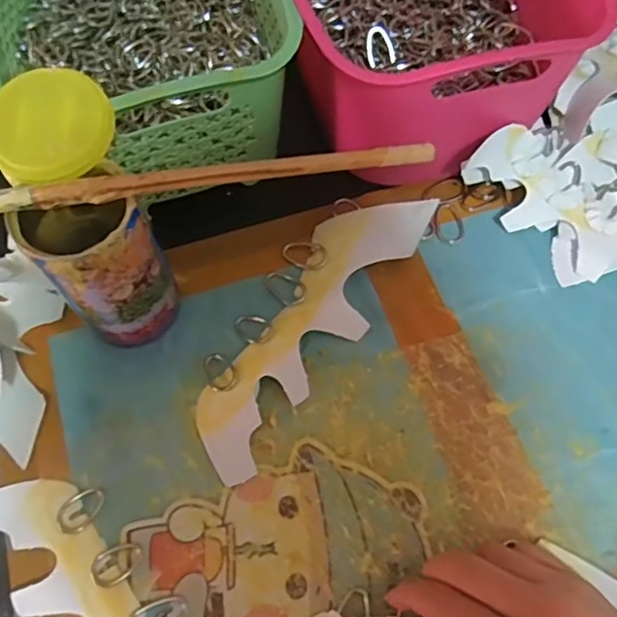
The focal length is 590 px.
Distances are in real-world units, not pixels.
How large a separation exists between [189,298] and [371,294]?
127 mm

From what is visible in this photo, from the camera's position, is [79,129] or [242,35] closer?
[79,129]

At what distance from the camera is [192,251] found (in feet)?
1.441

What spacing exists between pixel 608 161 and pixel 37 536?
45.7 cm

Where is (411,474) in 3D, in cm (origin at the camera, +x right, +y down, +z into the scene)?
(6.3, 10.1, 36.1)

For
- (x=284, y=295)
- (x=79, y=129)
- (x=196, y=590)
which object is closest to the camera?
(x=79, y=129)

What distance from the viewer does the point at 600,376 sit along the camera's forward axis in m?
0.387

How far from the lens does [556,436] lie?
1.223 feet

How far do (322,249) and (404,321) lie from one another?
0.079 m

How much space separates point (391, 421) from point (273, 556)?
107mm

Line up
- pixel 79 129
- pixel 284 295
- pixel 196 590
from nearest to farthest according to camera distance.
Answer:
1. pixel 79 129
2. pixel 196 590
3. pixel 284 295

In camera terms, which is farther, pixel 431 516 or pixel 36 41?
pixel 36 41

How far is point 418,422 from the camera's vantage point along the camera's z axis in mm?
375

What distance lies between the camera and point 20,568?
0.339 m

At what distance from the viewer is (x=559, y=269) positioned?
422 millimetres

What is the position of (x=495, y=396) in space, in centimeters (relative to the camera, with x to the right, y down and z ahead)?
(12.0, 5.7, 38.2)

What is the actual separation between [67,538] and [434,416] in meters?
0.231

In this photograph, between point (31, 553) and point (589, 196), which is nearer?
point (31, 553)

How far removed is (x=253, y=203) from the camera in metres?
0.456

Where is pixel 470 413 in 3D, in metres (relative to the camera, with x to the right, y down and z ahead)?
(0.103, 0.067, 0.377)

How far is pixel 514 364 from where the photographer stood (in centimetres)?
39.2

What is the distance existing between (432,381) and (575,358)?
0.098m

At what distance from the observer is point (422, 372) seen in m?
0.387
